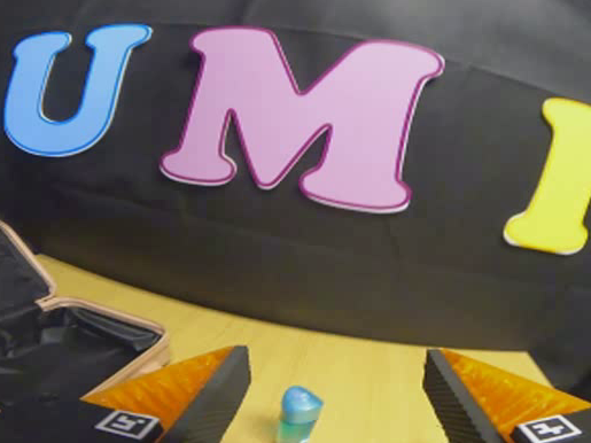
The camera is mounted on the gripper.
Taking the small bottle at 297,419 as the closer one, how much farther is point 294,342?
A: 12.3 in
B: 7.4 in
A
How do point 352,318 and point 436,105 compare, which is closer to the camera?
A: point 352,318
B: point 436,105
B
What is the direct line distance between the small bottle at 297,419 and point 436,105?
A: 67.0 in
B: 43.9 in
C: 18.9 in
D: 28.8 in
C
Tell me: point 422,145 or point 207,334, which is nearer the camera?
A: point 422,145
B: point 207,334
A
How far away does point 302,234 sit from the point where this was shot?
A: 39.5 in
B: 21.3 in
B
Depth to point 41,294, please.
A: 8.6 in
B: 18.9 in
B
